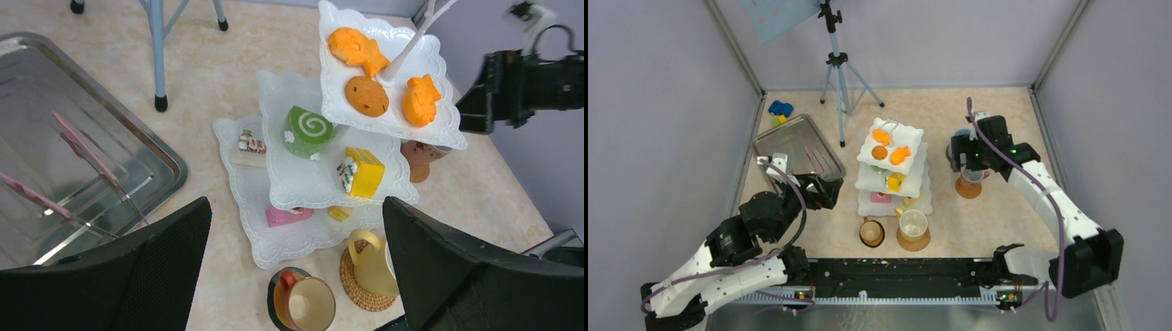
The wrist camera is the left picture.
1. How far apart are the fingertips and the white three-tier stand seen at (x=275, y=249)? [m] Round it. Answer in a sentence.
The distance separating the white three-tier stand seen at (x=275, y=249) from the fingertips is 0.29 metres.
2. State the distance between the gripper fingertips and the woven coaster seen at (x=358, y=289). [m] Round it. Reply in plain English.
Distance from the fingertips to the woven coaster seen at (x=358, y=289): 0.35 metres.
